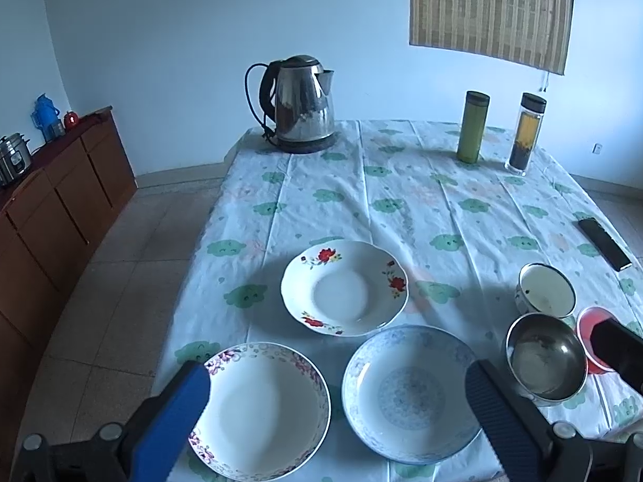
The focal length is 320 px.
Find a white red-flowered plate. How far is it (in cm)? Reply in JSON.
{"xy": [343, 287], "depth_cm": 47.9}
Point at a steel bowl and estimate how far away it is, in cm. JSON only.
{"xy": [544, 354], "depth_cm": 35.3}
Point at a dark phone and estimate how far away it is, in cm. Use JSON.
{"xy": [590, 226], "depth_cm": 56.8}
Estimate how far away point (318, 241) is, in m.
0.551
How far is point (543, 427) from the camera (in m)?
0.067
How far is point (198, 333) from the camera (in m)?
0.429
